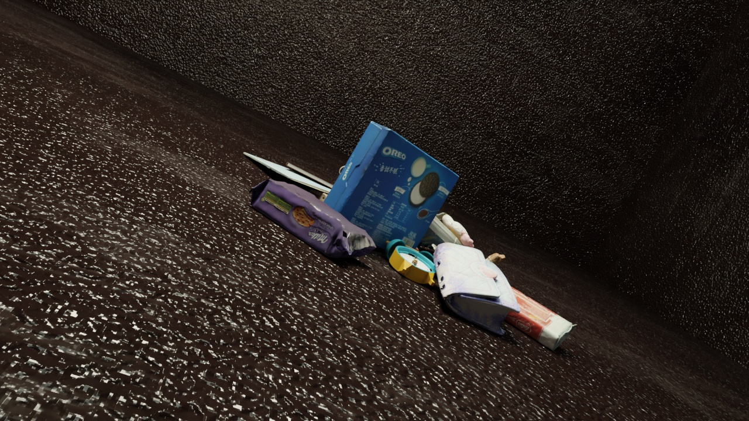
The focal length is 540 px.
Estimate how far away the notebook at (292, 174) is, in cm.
128.5
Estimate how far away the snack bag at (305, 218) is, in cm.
86.1
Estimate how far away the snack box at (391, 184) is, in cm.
99.4
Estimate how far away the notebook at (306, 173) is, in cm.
140.1
